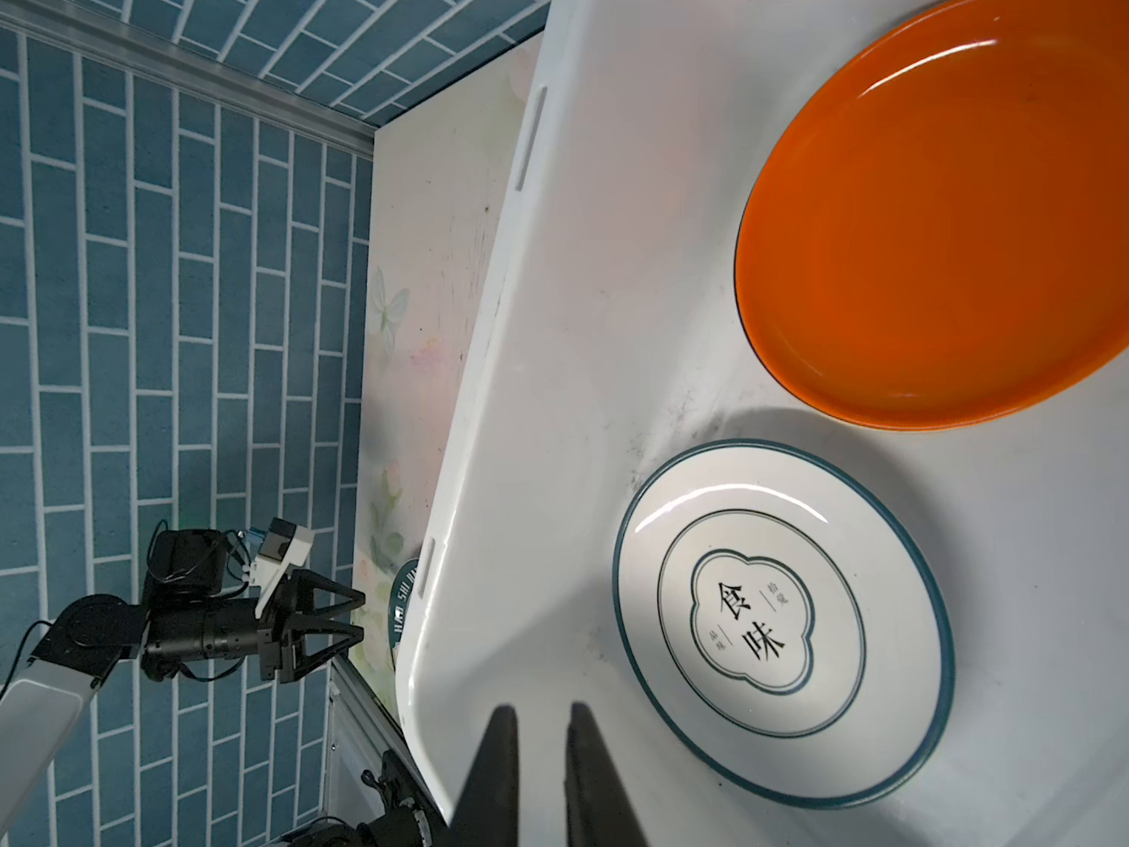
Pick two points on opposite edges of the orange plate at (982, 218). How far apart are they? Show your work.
Real size ≈ 14.4 cm
Edge pixels: (865, 50), (1109, 358)
Size in pixels = sqrt((1109 - 865)^2 + (358 - 50)^2) = 393 px
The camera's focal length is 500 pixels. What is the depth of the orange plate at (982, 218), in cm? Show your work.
Depth = focal length * real size / size in pixels = 500 * 14.4 / 393 = 18.3 cm
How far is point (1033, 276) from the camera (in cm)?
18.1
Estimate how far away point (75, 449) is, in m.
0.556
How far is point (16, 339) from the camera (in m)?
0.511
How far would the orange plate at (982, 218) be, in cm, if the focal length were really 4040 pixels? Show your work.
Depth = focal length * real size / size in pixels = 4040 * 14.4 / 393 = 148.0 cm
